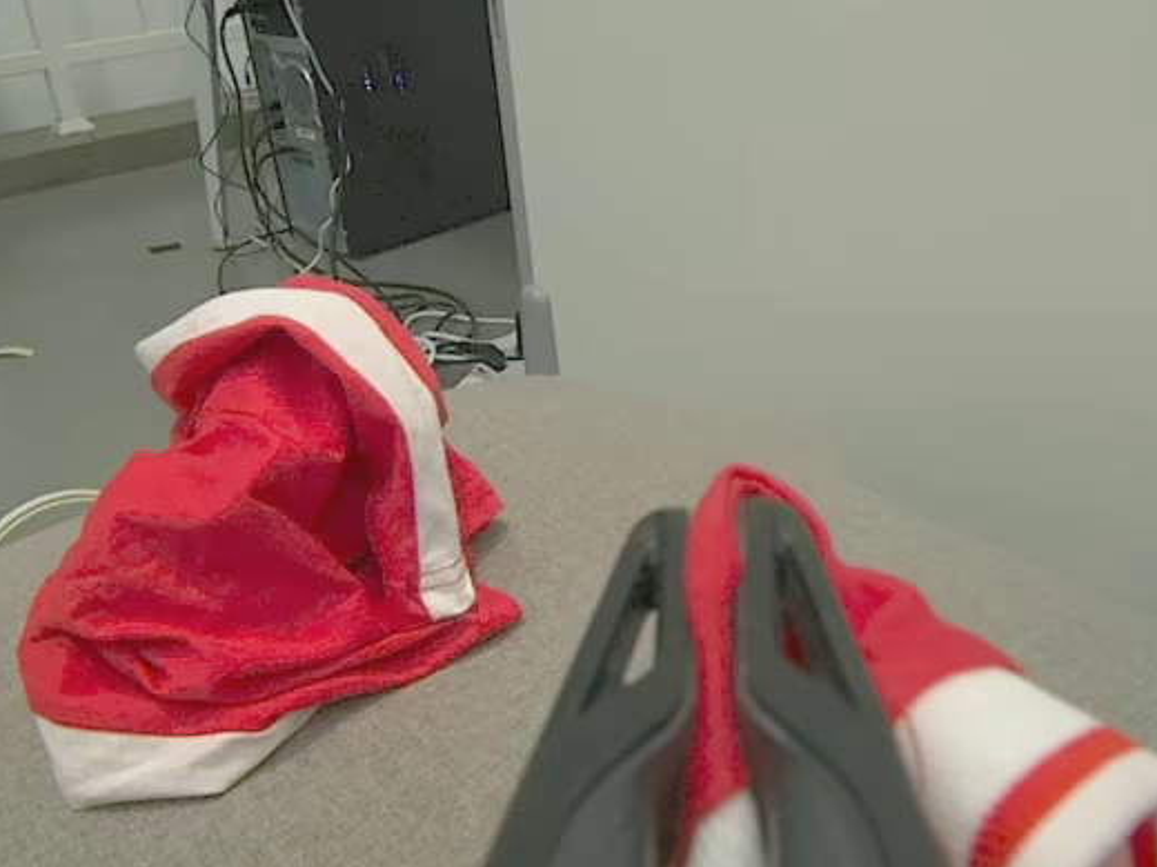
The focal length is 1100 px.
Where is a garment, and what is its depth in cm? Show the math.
Position in the image: (263, 592)
Opposite edges: (19, 656), (443, 417)
Size in pixels = sqrt((443 - 19)^2 + (656 - 417)^2) = 487 px
Real size ≈ 14.7 cm
Depth = focal length * real size / size in pixels = 1100 * 14.7 / 487 = 33.2 cm
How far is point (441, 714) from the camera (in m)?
0.358
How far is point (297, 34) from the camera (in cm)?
170.0
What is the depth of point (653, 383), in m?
1.001
